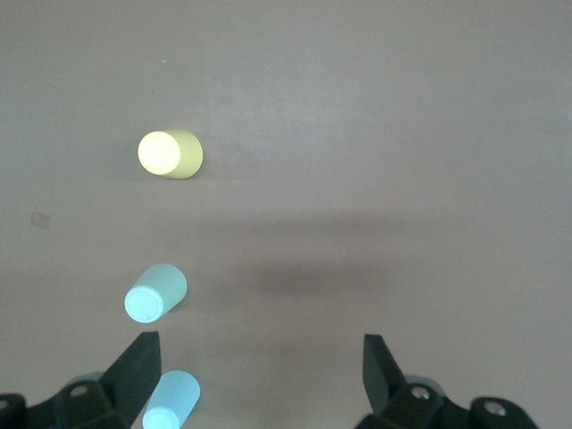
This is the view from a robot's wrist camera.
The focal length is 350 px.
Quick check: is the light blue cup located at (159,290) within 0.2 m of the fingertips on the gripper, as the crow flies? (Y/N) N
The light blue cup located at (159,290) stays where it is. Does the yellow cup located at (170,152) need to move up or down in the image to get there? down
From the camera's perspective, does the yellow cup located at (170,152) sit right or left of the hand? left
